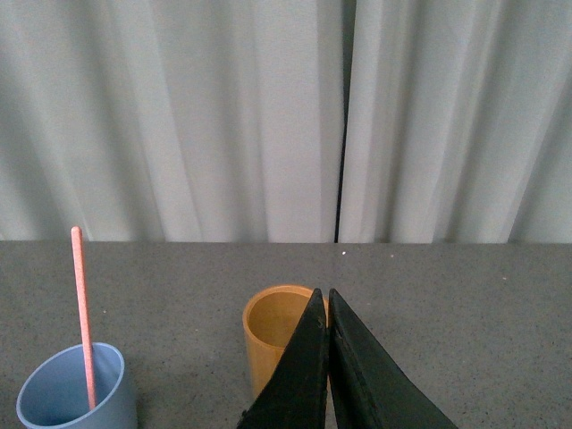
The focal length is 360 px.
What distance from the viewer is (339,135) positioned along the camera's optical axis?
562 mm

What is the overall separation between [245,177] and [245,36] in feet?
0.73

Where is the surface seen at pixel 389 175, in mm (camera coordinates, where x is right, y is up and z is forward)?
(181, 77, 628)

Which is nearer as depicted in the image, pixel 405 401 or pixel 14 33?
pixel 405 401

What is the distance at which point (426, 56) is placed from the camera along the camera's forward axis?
20.04 inches

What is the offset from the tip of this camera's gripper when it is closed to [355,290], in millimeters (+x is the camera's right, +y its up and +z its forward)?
(94, -85, 431)

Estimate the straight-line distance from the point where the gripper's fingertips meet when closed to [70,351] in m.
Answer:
0.30

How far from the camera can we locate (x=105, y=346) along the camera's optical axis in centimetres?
30.7

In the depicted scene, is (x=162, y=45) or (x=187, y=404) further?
(x=162, y=45)

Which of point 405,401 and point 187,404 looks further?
point 187,404

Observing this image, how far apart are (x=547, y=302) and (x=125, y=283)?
2.054 ft

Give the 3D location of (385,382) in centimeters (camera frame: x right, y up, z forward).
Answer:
(1.8, -3.0, 6.6)

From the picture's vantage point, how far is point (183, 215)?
62.6 cm

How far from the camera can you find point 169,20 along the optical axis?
45.7cm

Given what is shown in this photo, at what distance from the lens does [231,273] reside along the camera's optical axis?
57.1 centimetres

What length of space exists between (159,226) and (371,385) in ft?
2.20

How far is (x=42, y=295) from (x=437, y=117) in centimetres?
65.6

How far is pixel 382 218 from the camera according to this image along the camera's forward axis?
26.16 inches

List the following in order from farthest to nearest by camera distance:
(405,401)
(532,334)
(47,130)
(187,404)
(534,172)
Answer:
(534,172) > (47,130) > (532,334) > (187,404) > (405,401)

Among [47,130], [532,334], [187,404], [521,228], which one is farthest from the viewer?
[521,228]

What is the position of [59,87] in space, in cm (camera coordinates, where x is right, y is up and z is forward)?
(-33.4, 19.4, 51.8)

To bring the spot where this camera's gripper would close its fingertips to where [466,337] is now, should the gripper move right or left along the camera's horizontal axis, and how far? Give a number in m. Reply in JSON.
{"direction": "right", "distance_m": 0.222}

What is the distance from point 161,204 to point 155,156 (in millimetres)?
93

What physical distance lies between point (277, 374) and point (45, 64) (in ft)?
1.99

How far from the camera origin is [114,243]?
653 mm

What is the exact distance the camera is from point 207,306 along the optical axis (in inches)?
19.99

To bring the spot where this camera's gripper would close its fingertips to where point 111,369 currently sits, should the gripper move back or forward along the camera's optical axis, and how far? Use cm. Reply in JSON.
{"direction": "forward", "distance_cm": 21.7}
